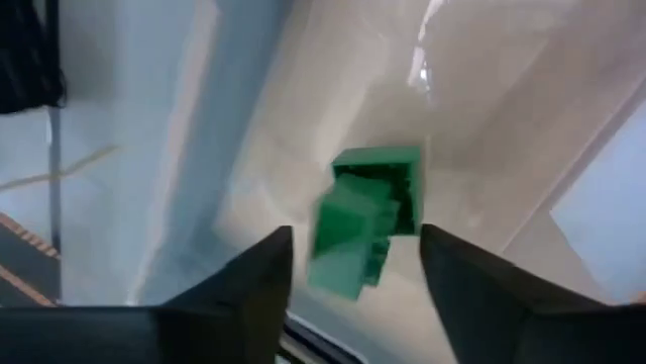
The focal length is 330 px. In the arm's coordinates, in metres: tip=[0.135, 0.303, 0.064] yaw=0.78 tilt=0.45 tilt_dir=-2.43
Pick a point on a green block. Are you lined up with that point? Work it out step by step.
Green block: at (364, 218)
Spot straight below the gripper: (356, 242)
Error right in the picture ≈ 0.005 m
Error up in the picture ≈ 0.012 m
Picture right, in the arm's axes = (cos(yaw), sin(yaw)) = (cos(0.78), sin(0.78)) = (0.711, 0.703)
Picture up, in the arm's axes = (-sin(yaw), cos(yaw)) = (-0.703, 0.711)
Move = error right × picture right + error up × picture up = 0.005 × (0.711, 0.703) + 0.012 × (-0.703, 0.711) = (-0.005, 0.012) m
Goal = tip + move = (0.135, 0.303) + (-0.005, 0.012) = (0.130, 0.315) m
Length of the move = √((-0.005)² + 0.012²) = 0.013 m
Lined up (within 0.02 m)? 0.013 < 0.02, so yes
